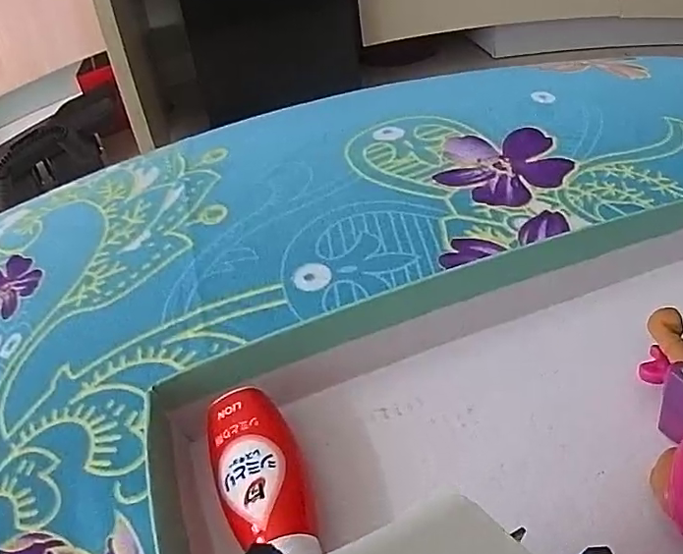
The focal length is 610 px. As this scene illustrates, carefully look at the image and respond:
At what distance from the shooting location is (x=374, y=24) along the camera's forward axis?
3.900 feet

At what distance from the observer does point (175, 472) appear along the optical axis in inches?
6.67

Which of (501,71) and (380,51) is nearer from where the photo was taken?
(501,71)

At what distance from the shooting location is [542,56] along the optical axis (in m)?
1.379

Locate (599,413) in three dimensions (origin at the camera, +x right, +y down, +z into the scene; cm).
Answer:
(8.2, 4.2, 17.6)

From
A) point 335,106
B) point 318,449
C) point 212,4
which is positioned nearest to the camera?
point 318,449

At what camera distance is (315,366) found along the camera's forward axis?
194 millimetres

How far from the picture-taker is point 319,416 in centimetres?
19.2

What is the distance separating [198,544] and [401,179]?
0.182 meters

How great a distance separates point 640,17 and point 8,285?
1.516 metres

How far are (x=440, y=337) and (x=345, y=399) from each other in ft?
0.128

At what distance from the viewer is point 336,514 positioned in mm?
166

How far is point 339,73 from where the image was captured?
121.0 centimetres

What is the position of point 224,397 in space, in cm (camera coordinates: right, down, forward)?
(-3.6, 3.6, 18.1)

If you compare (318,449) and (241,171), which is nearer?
(318,449)

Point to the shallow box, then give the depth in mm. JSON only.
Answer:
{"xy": [482, 280], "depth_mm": 197}

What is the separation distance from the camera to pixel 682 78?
1.084ft

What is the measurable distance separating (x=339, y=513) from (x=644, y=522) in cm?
9.0
